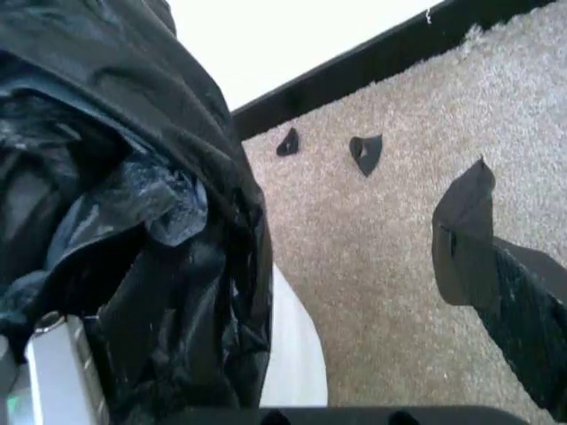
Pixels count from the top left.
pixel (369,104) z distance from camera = 42.8 cm
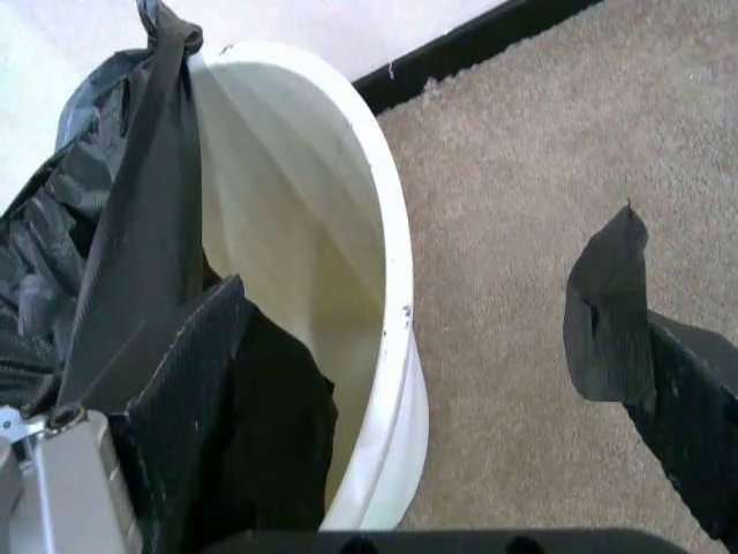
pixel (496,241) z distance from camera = 43.1 cm
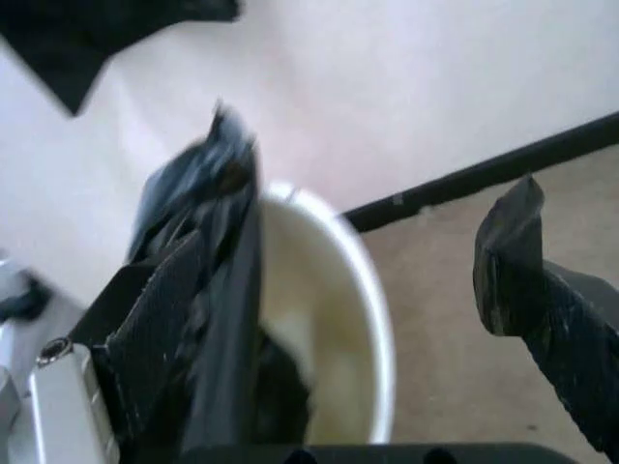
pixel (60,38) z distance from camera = 35.5 cm
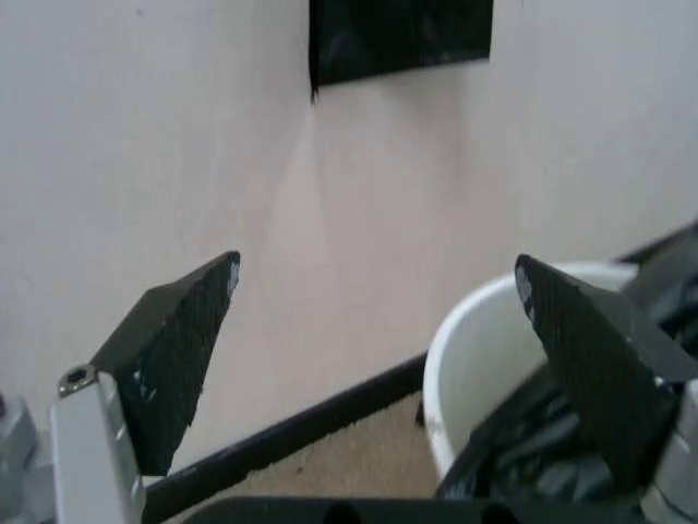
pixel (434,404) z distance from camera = 24.8 cm
